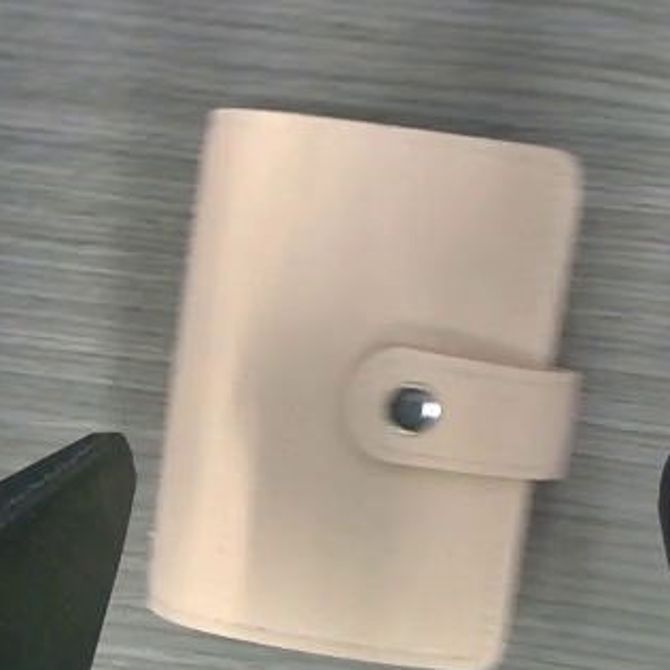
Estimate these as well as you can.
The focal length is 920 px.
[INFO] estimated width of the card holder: 81 mm
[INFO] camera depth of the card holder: 175 mm
